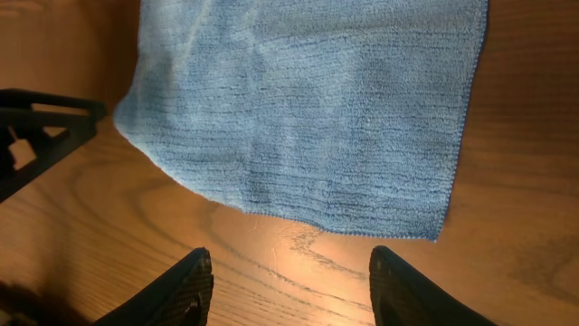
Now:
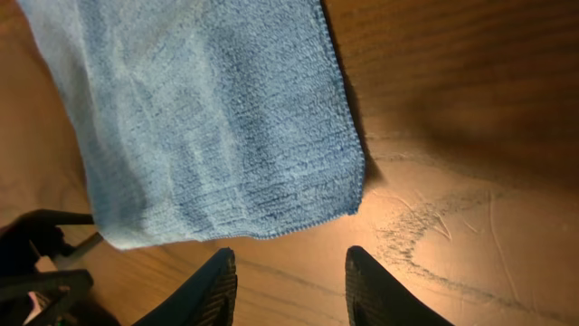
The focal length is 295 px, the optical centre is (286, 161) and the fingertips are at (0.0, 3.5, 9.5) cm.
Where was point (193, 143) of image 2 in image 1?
[290, 128]
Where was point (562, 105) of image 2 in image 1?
out of view
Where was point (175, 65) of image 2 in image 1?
[312, 61]
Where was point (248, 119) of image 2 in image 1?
[366, 136]
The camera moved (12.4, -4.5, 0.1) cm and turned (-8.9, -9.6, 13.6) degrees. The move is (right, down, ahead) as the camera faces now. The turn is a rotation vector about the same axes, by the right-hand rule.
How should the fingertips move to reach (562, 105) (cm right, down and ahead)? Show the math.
Same point in image 1: out of view, so can't triangulate
Depth ≈ 9.2 cm
Right of the camera = (x − centre x) × depth / focal length = (562 − 286) × 9.2 / 295 = 8.6 cm
Down from the camera = (y − centre y) × depth / focal length = (105 − 161) × 9.2 / 295 = -1.7 cm
Offset = (right, down, depth) − fingertips = (8.6, -1.7, 9.2) − (0.0, 3.5, 9.5) = (8.6, -5.2, -0.3) cm
Between the fingers? no
